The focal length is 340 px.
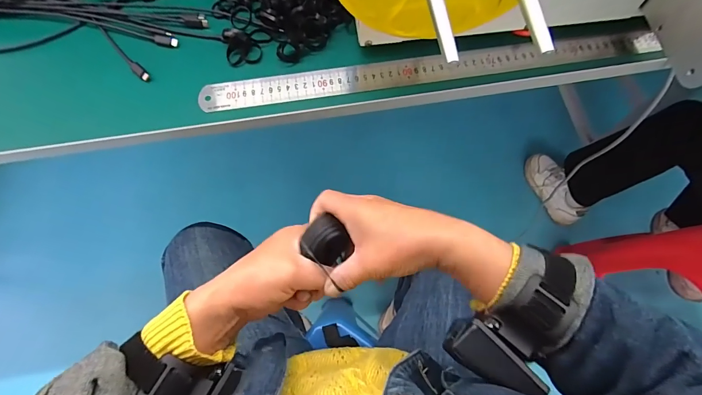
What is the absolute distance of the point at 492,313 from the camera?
24.9 centimetres

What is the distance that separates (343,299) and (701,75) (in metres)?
0.917

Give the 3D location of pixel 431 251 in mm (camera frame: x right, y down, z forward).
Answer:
(58, 39, 245)

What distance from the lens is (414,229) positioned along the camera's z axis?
0.249 metres

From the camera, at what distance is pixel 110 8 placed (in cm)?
43.8

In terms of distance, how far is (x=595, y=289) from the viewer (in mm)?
233

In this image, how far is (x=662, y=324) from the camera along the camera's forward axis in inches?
8.72

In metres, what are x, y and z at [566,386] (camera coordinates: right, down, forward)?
(0.154, 0.136, 0.245)

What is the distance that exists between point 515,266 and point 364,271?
0.107m

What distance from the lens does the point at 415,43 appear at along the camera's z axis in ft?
1.321

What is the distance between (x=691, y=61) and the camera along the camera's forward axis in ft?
1.130

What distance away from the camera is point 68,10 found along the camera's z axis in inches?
17.31

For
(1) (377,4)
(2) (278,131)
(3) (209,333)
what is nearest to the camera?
(3) (209,333)

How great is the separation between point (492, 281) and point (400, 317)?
12.27 inches

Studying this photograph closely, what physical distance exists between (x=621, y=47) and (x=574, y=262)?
12.60 inches

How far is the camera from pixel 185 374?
25.2cm

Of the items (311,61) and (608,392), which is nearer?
(608,392)

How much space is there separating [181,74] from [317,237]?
14.76 inches

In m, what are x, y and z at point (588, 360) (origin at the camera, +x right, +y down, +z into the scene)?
(0.157, 0.108, 0.226)

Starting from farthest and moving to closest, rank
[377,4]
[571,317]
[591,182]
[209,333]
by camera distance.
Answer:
[591,182]
[377,4]
[209,333]
[571,317]

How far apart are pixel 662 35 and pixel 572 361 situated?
37.1 centimetres

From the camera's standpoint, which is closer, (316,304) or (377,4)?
(377,4)

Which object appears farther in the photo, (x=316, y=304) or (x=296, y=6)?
(x=316, y=304)
